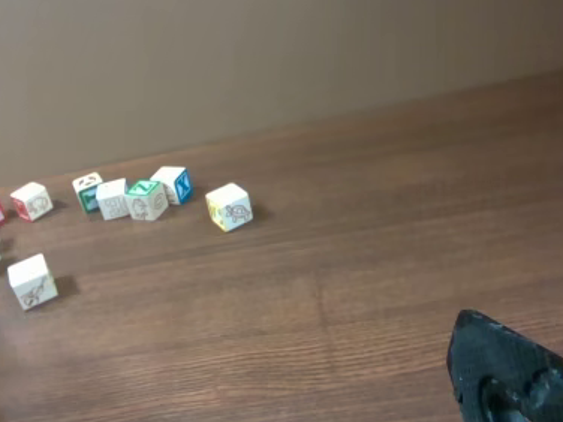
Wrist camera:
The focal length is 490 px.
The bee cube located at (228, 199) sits 446 millimeters from the camera.
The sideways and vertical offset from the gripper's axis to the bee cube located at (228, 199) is 9 millimeters right and 151 millimeters down.
